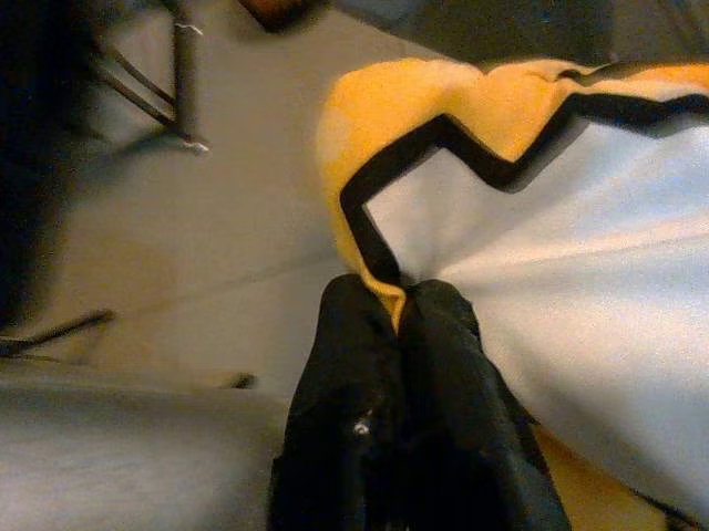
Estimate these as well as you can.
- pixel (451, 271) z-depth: 87 mm
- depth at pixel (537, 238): 84 mm
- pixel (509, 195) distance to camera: 83 mm
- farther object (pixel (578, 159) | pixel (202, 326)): pixel (202, 326)
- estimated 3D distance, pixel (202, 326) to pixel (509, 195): 826 mm
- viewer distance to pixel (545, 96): 78 mm
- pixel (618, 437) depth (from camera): 70 mm
